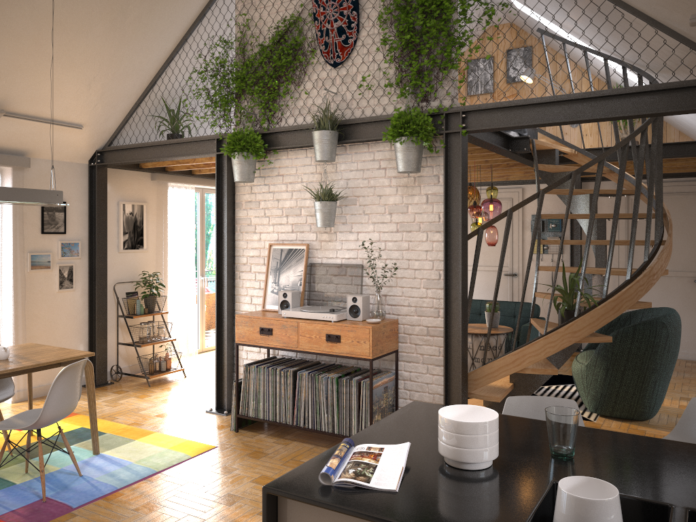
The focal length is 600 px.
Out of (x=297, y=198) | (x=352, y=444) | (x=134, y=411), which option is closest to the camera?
(x=352, y=444)

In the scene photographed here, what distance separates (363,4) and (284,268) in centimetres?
225

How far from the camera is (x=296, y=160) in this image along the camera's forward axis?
203 inches

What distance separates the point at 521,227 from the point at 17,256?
6.50 metres

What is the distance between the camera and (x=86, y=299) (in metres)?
6.45

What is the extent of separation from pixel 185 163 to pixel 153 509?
12.7 ft

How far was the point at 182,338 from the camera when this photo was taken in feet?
24.7

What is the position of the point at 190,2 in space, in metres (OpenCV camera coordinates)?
(-1.44, -2.13, 5.51)

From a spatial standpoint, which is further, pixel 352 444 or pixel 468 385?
pixel 468 385

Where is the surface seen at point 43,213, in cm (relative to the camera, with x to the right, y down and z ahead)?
(-304, -22, 601)

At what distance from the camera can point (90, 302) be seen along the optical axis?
6.43 metres

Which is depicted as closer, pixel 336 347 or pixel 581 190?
pixel 336 347

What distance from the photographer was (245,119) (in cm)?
536

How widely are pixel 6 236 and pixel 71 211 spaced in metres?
0.75

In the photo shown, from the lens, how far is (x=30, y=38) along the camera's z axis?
16.0 feet

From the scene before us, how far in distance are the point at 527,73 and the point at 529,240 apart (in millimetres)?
2364

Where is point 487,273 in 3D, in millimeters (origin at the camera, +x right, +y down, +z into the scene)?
(2118, 579, 9131)

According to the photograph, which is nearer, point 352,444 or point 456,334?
point 352,444

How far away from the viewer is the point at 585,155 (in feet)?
20.1

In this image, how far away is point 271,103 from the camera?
5.22m

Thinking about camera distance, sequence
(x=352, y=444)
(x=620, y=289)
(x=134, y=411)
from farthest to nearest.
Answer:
(x=134, y=411) > (x=620, y=289) > (x=352, y=444)

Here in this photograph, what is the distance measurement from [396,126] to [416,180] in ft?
1.53

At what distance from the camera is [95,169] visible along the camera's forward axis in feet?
21.2
